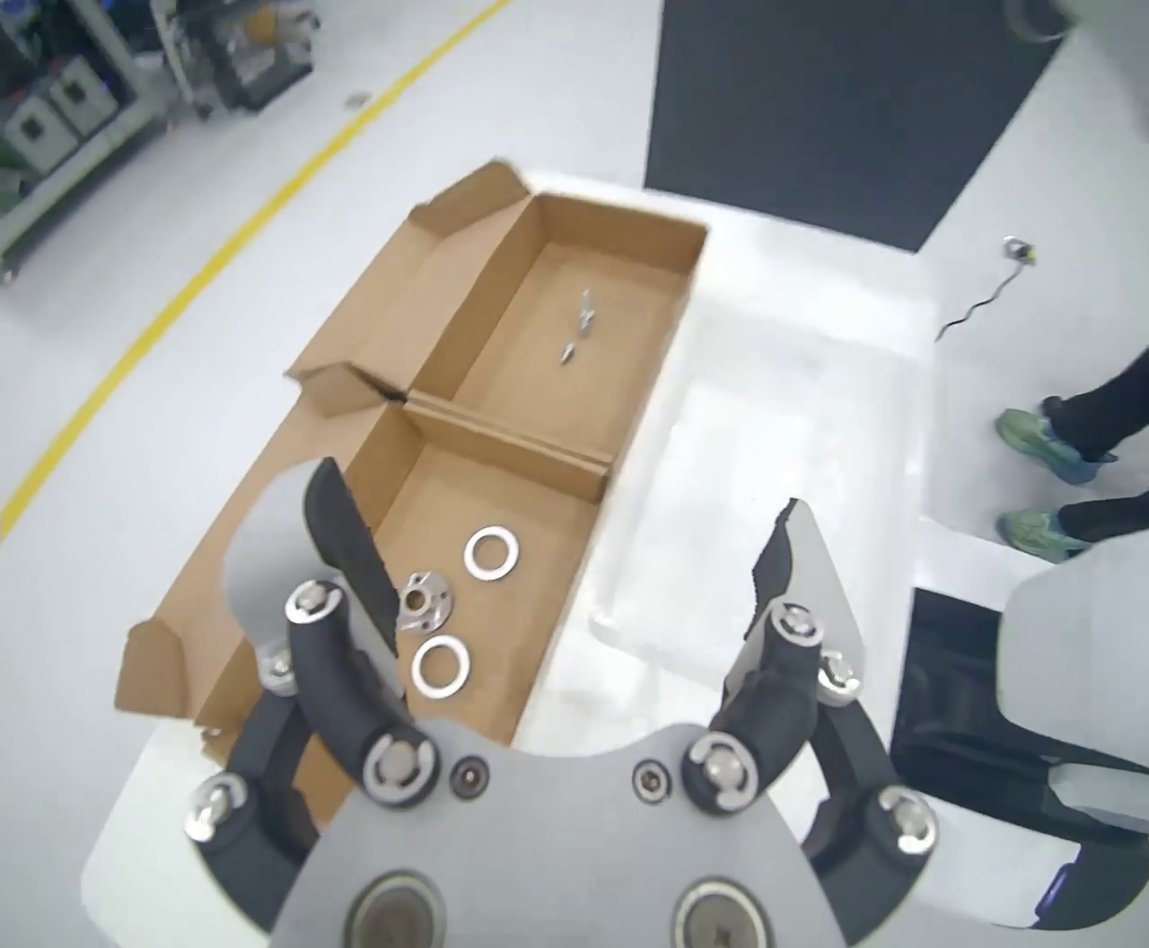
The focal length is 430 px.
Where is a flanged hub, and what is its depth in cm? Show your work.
Location: (422, 601)
Edges: (422, 634), (430, 572)
Apparent span = sqrt((430 - 422)^2 + (634 - 572)^2) = 63 px
Real span ≈ 5.6 cm
Depth = focal length * real span / apparent span = 430 * 5.6 / 63 = 38.2 cm
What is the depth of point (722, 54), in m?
0.84
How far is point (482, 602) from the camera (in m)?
0.39
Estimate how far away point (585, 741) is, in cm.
34.5
